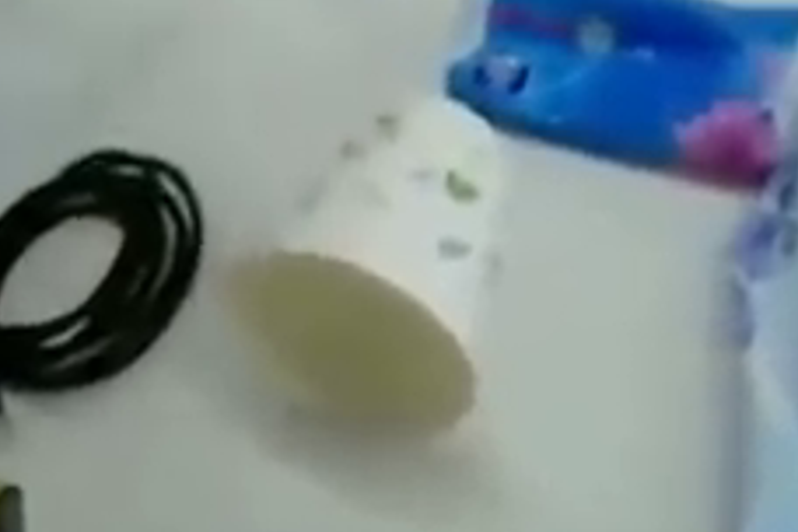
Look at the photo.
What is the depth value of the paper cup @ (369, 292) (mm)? 165 millimeters.
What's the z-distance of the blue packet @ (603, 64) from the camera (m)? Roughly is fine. 0.28 meters.
